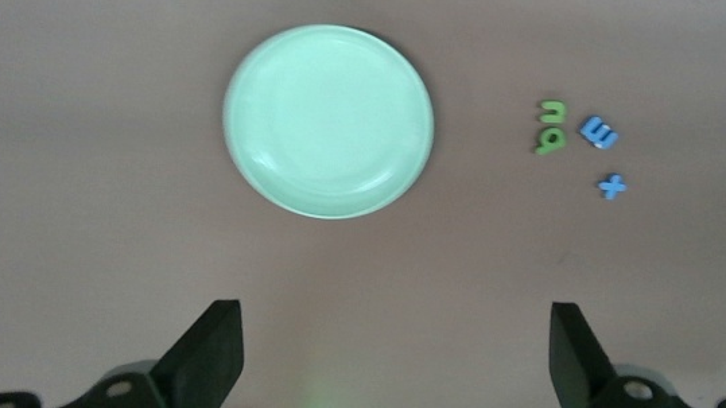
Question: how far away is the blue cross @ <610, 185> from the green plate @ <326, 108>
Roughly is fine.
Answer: 0.32m

